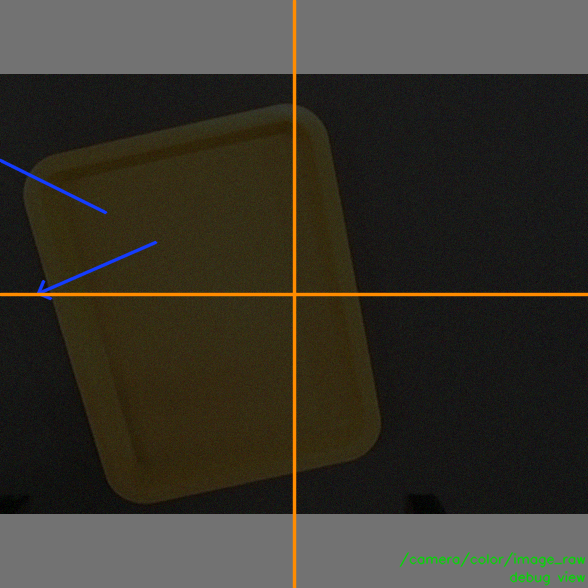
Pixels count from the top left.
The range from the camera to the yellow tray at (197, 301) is 58.4 centimetres.
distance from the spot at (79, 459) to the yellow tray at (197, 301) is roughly 20.0 centimetres
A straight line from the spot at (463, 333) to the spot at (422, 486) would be 16.4 centimetres long.
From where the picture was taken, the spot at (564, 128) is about 58.5 centimetres away.
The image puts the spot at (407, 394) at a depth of 62.6 centimetres.
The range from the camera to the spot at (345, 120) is 56.5 centimetres.
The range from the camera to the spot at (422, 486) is 64.9 centimetres.
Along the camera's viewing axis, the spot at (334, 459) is 60.5 centimetres out.
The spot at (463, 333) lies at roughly 61.8 centimetres from the camera.
